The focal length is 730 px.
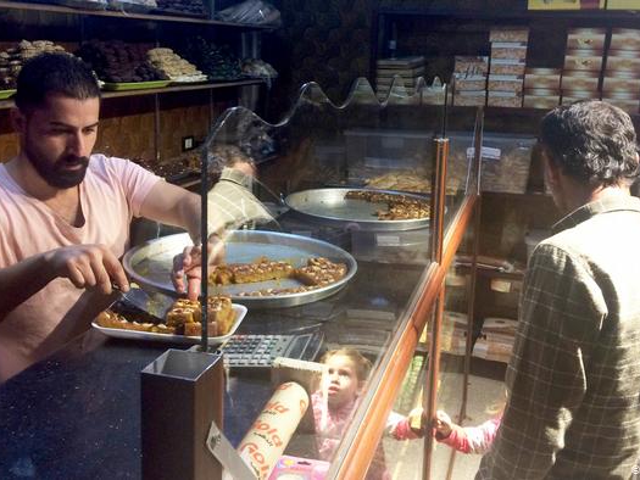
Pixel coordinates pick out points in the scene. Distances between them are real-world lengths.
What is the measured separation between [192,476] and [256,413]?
376mm

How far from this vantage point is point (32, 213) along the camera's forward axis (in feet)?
5.68

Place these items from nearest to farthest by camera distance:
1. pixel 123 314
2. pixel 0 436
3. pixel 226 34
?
pixel 0 436 → pixel 123 314 → pixel 226 34

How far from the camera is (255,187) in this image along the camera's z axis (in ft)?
3.77

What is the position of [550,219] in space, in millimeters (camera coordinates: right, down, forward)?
(1262, -110, 3982)

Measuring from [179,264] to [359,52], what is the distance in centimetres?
317

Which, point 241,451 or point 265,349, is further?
point 265,349

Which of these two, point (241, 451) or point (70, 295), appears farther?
point (70, 295)

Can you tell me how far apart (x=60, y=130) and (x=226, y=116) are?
41.2 inches

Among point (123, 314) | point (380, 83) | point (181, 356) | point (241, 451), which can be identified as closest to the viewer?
point (181, 356)

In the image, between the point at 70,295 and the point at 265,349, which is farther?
the point at 70,295

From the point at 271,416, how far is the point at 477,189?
1986 millimetres

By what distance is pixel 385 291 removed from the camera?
1299mm

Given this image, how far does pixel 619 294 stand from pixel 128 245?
50.1 inches

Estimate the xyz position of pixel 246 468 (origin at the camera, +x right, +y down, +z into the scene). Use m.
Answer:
(-0.06, 0.20, 0.63)

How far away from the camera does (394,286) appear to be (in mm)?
1341

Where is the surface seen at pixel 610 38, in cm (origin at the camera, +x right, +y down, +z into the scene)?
(138, -96, 346)

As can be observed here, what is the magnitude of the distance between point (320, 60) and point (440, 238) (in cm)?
283

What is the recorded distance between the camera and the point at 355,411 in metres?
0.94

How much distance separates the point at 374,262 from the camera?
1.41m

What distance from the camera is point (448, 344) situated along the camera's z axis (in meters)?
2.32

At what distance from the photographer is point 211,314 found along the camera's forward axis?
0.90 m

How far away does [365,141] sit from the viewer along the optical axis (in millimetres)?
2085
